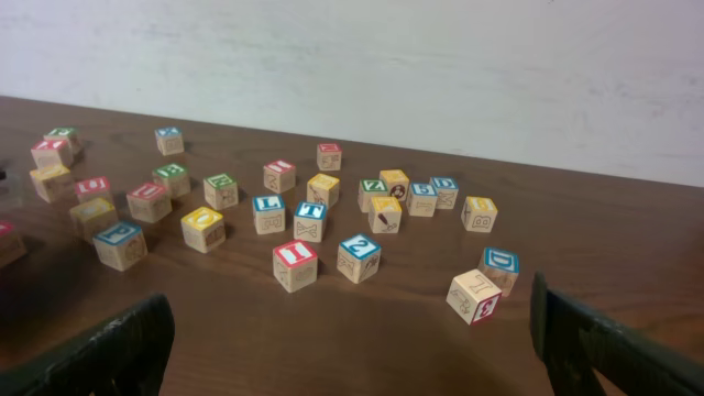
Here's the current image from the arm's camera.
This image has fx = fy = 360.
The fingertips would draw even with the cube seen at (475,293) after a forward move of 0.166 metres.
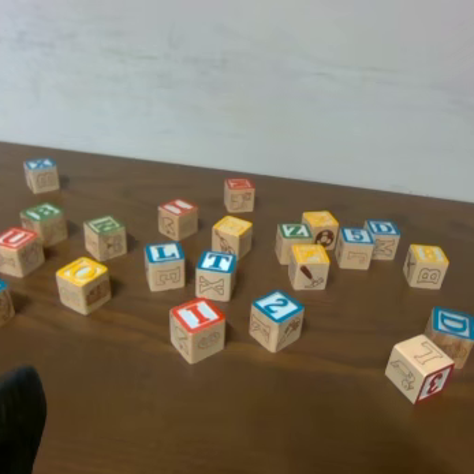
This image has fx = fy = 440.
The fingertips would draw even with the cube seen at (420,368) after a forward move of 0.162 metres.
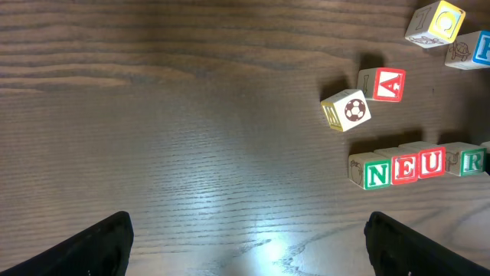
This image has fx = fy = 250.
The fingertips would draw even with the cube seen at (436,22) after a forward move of 0.181 metres.
